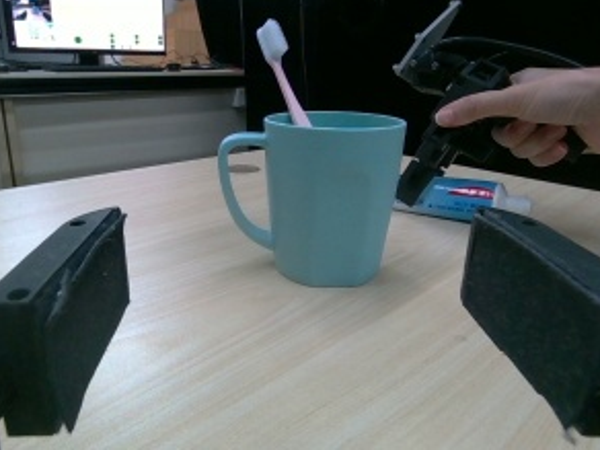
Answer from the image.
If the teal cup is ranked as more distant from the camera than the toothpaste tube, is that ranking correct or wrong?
Wrong

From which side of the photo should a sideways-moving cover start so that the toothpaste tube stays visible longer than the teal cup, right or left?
Left

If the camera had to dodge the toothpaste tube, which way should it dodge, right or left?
Left

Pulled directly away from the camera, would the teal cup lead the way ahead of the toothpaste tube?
No

